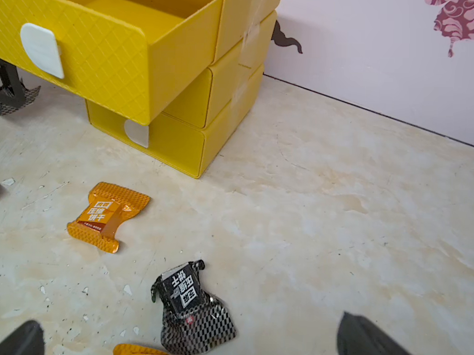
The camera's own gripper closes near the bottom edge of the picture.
Q1. sideways + vertical offset from gripper axis to the top drawer @ (166, 7)
A1. 1.4 in to the left / 3.0 in up.

Q2. Is the gap between the fingertips and the small white tab handle @ (38, 38) smaller than 20 in? (yes/no)
A2. Yes.

Q3. the depth at the top drawer @ (166, 7)?
A3. 14.2 in.

